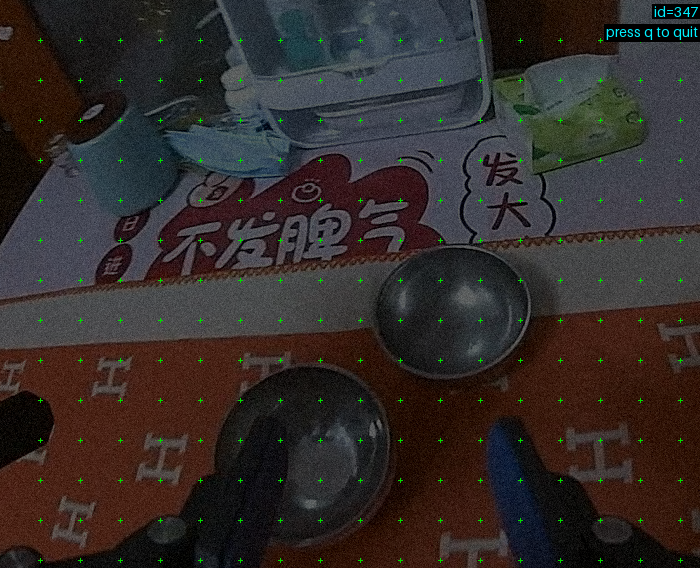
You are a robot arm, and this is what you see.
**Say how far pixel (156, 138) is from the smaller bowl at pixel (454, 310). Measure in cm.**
43.1 centimeters.

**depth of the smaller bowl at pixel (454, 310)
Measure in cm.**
38.4 centimeters.

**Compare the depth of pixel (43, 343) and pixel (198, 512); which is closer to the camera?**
Pixel (198, 512).

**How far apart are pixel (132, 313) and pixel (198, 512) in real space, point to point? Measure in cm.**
48.3 centimeters.

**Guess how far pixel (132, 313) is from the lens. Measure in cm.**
52.6 centimeters.

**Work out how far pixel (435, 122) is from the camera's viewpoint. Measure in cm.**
55.4 centimeters.

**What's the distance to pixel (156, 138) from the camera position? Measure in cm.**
60.0 centimeters.

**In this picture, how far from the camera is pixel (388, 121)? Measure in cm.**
55.7 centimeters.

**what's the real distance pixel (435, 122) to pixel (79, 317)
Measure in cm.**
45.6 centimeters.

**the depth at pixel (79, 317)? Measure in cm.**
54.7 centimeters.

